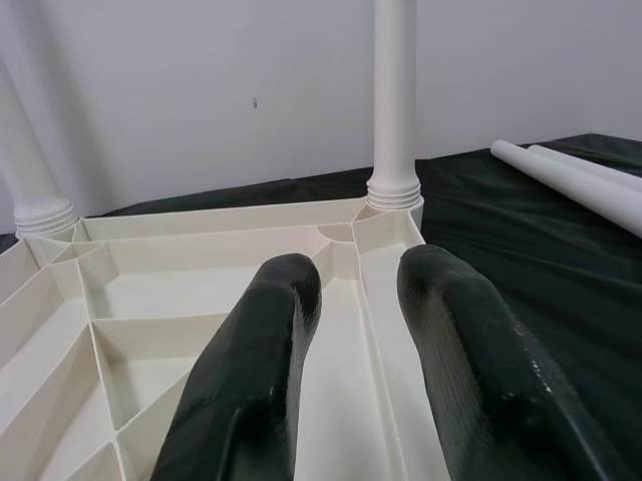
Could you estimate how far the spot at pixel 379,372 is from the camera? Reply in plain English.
In camera coordinates, the spot at pixel 379,372 has a depth of 20.7 centimeters.
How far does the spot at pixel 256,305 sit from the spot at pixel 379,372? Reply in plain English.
The vector from the spot at pixel 379,372 to the spot at pixel 256,305 has a length of 15.3 centimeters.
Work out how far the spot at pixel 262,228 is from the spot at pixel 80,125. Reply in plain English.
Going straight from the spot at pixel 262,228 to the spot at pixel 80,125 covers 26.0 centimeters.
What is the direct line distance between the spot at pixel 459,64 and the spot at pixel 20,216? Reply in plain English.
The actual distance between the spot at pixel 459,64 and the spot at pixel 20,216 is close to 53.1 centimeters.
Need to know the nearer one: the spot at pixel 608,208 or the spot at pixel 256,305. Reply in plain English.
Weighing the spot at pixel 608,208 against the spot at pixel 256,305 for camera distance, the nearer is the spot at pixel 256,305.
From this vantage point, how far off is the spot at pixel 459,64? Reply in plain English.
Along the camera's viewing axis, the spot at pixel 459,64 is 54.0 centimeters out.
